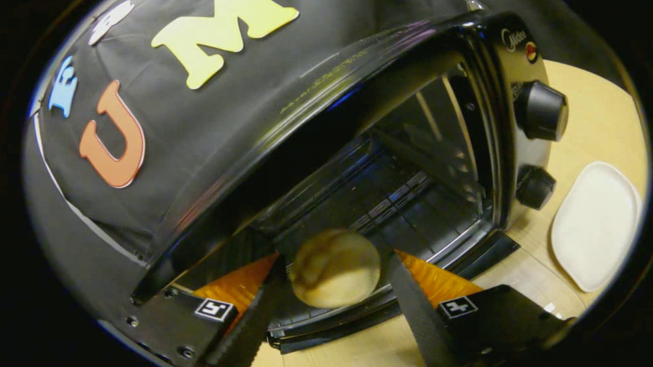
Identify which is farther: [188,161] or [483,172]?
[188,161]

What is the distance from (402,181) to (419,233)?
0.074 metres

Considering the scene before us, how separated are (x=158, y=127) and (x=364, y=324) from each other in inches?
22.89

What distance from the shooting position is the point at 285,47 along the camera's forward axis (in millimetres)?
382

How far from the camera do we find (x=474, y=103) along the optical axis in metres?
0.074

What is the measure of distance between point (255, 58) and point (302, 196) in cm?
38.0

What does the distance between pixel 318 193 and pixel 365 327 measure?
0.705 feet

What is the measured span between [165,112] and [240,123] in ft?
0.693

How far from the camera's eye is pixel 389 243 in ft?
0.649

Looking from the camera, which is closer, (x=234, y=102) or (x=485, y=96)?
(x=485, y=96)

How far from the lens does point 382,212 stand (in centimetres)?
22.3

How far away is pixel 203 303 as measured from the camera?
0.068 meters

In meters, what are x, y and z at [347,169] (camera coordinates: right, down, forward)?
(0.029, -0.022, 0.292)

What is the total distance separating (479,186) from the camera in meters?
0.120

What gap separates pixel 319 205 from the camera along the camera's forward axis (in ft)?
0.970

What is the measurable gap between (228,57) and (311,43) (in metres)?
0.204

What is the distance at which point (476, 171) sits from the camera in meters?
0.114

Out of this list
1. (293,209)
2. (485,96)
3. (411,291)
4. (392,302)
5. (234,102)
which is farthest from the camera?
(234,102)

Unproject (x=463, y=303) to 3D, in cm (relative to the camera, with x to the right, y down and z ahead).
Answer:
(6.1, 6.3, 6.2)

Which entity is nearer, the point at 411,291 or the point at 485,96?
the point at 485,96

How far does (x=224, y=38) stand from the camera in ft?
1.119

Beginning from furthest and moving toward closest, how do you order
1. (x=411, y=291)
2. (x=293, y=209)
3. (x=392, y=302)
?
(x=293, y=209) → (x=392, y=302) → (x=411, y=291)

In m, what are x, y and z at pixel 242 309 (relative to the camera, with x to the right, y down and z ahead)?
(-0.041, 0.071, 0.078)
